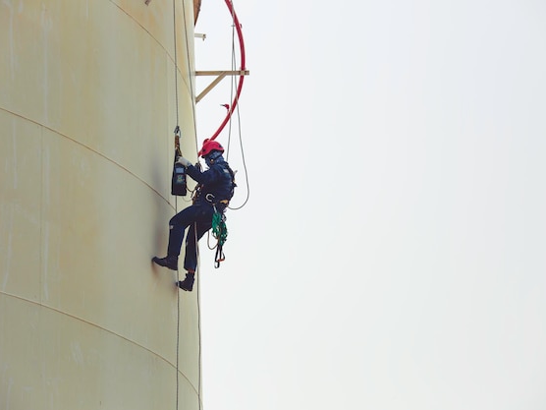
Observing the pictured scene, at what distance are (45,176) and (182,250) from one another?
11.2 feet

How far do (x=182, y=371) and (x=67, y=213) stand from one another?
11.0 ft

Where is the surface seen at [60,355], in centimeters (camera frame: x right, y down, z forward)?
(-244, 172, 1345)

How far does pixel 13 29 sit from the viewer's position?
563 inches

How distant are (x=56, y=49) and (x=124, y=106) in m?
1.33

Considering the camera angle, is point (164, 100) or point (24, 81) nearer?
point (24, 81)

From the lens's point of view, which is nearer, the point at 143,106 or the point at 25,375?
the point at 25,375

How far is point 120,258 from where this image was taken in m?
14.8

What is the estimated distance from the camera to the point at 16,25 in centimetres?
1437

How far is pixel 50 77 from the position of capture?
14.5 meters

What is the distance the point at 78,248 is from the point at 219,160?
11.4 feet

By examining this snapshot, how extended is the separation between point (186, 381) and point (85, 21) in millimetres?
5158

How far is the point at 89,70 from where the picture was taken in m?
15.2

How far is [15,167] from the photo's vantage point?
13.6 metres

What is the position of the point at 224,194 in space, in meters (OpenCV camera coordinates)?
(-0.70, -0.16, 16.95)

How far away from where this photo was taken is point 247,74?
20.7 m

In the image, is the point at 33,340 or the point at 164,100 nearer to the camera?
the point at 33,340

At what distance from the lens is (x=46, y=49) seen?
48.0 ft

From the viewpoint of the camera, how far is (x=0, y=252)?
43.3 feet

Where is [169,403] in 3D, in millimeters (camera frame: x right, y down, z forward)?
(-1370, 2623, 15508)

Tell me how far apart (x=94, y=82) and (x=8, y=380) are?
427 centimetres
